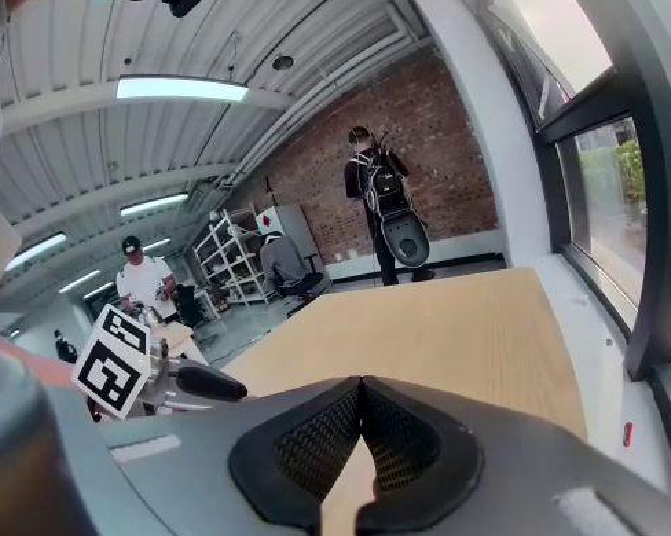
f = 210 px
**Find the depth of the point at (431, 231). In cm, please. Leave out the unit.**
236.8

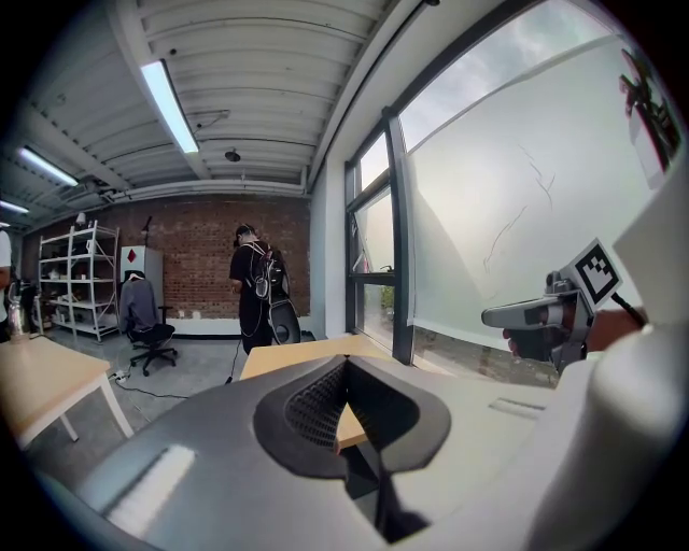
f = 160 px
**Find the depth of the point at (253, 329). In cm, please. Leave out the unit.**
121.5

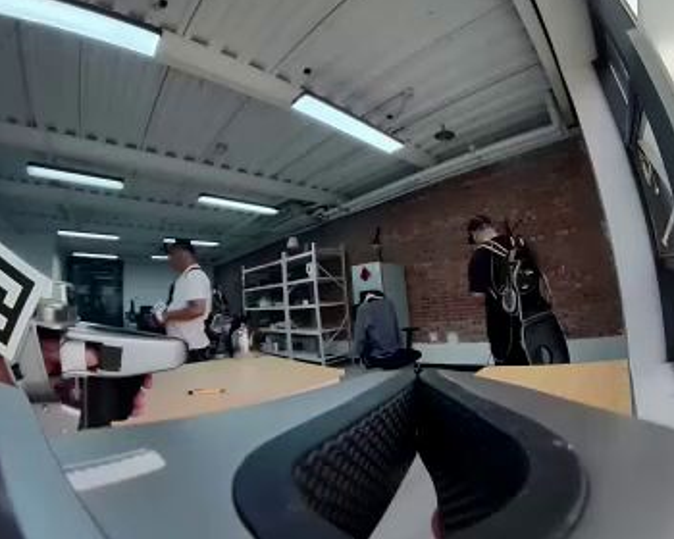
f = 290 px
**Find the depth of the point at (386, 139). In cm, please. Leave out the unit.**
256.2

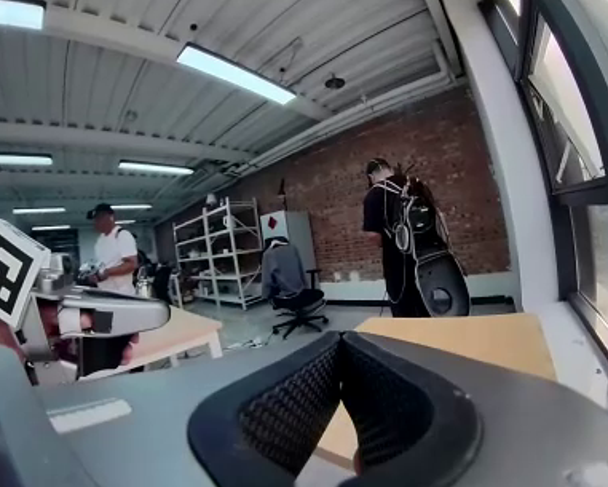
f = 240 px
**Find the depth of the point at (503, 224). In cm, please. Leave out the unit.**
205.5

